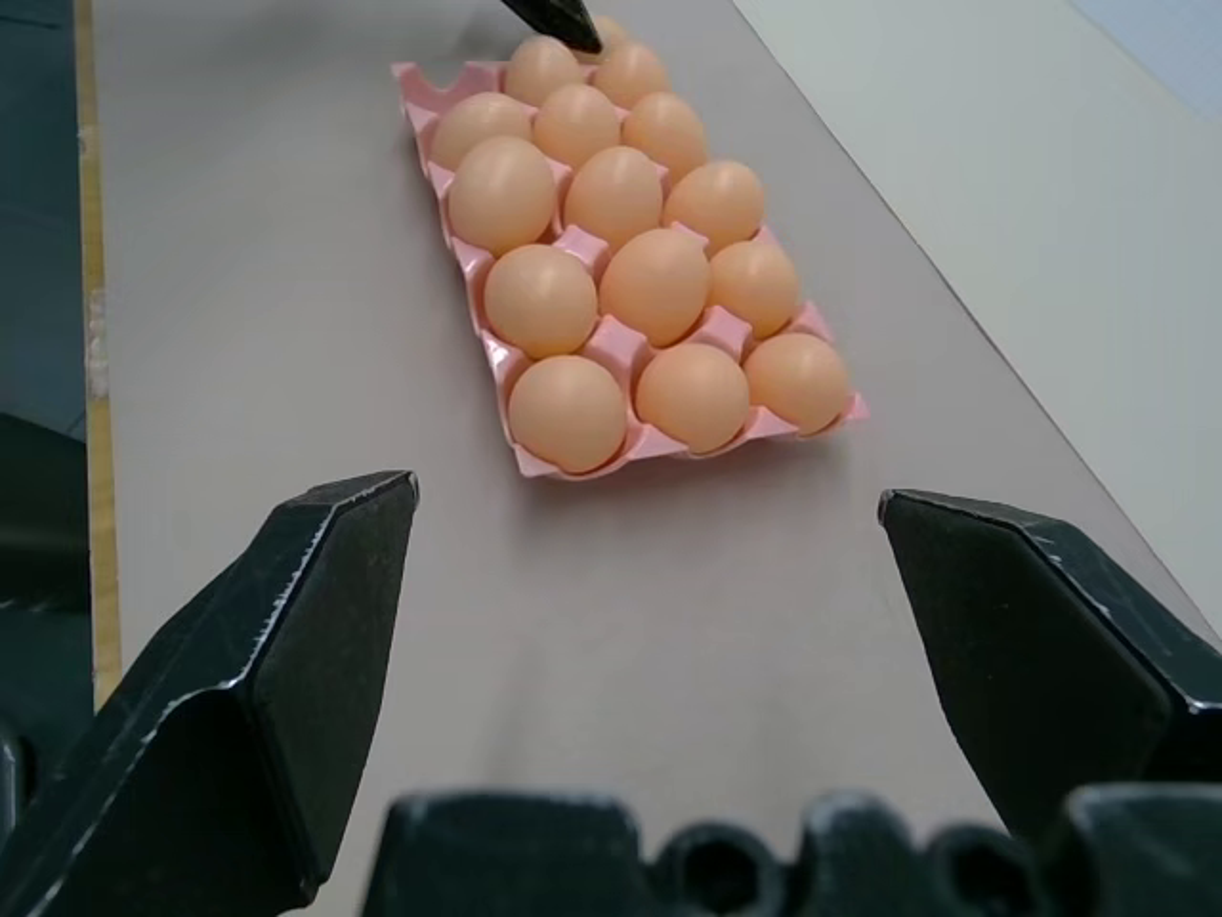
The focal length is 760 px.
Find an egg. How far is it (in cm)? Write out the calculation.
Location: (566, 402)
Endpoints: (515, 382), (623, 440)
Size in the image = √((623 - 515)² + (440 - 382)²) = 123 px
True size ≈ 3.9 cm
Distance = focal length × true size / size in the image = 760 × 3.9 / 123 = 24.1 cm
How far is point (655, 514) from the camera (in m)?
0.263
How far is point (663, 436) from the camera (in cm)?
25.2
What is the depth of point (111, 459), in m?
0.235
